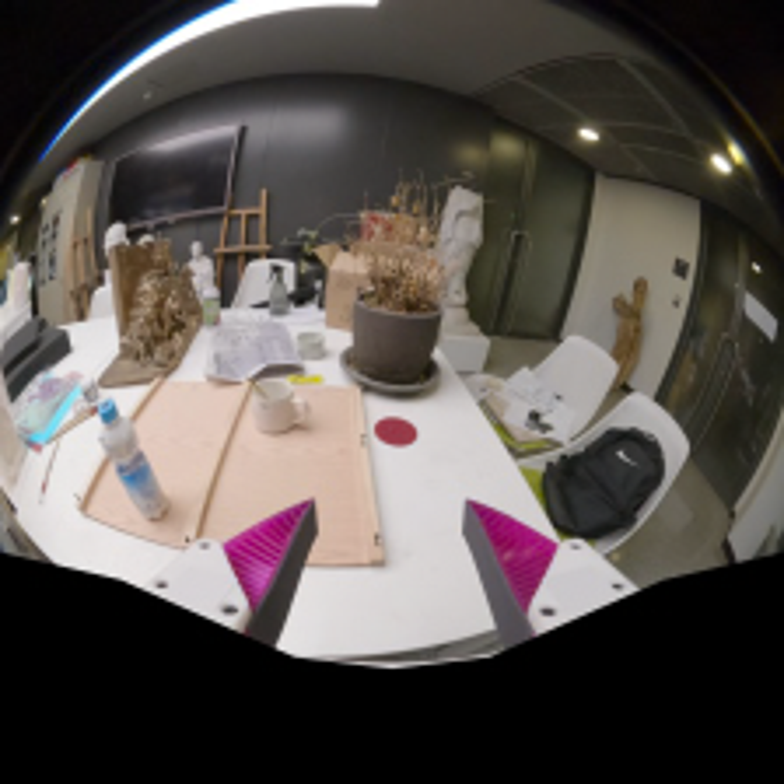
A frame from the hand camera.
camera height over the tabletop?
40.7 cm
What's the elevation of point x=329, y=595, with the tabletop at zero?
0.0 cm
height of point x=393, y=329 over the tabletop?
16.8 cm
